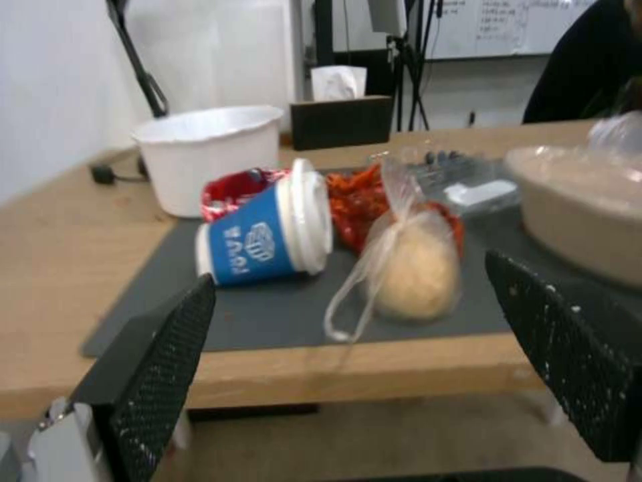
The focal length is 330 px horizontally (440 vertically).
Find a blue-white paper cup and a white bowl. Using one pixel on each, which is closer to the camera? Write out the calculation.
Blue-white paper cup: at (277, 236), depth ~ 30.1 cm
White bowl: at (190, 149), depth ~ 41.3 cm
Compare the depths: 30.1 < 41.3
Closer to the camera: blue-white paper cup
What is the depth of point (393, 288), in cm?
27.2
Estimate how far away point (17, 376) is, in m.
0.258
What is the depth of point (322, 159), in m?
0.682
